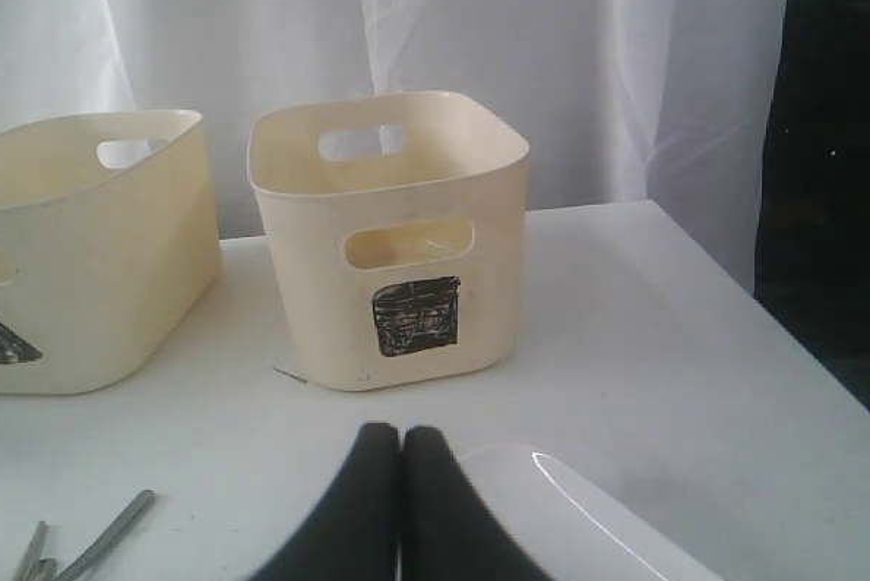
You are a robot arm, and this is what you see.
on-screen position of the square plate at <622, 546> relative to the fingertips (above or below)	below
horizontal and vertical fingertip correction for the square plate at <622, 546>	10.7 cm right, 16.5 cm down
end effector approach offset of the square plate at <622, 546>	17.5 cm
